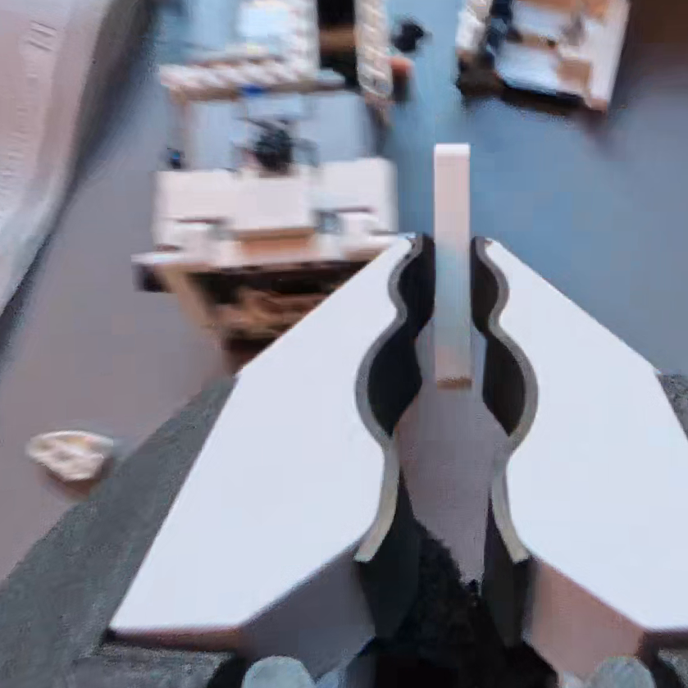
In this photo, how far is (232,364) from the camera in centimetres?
26.4

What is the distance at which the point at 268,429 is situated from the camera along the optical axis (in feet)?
0.30

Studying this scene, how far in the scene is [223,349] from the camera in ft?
0.87

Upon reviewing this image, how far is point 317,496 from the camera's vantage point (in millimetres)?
80

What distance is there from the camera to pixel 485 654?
21.3cm
